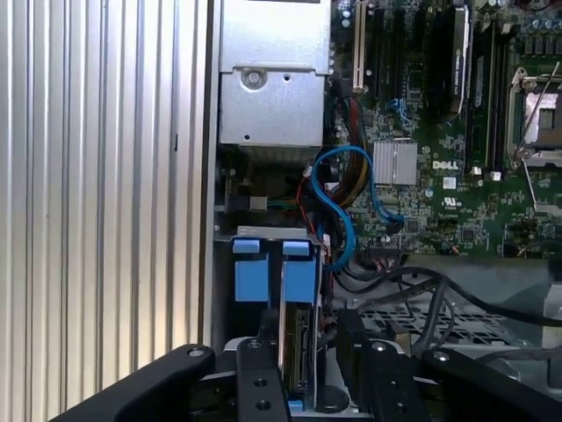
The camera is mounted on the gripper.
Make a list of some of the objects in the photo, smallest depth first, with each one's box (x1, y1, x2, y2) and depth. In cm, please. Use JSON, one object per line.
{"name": "silver metal power supply", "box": [220, 0, 330, 164], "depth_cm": 20.7}
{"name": "black cable", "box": [475, 347, 562, 365], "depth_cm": 24.5}
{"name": "black cable", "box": [342, 263, 384, 281], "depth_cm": 34.7}
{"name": "green computer motherboard", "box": [348, 2, 562, 258], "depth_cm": 35.3}
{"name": "black cable", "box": [356, 279, 437, 313], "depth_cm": 36.0}
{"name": "black cable", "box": [333, 273, 388, 295], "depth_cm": 36.1}

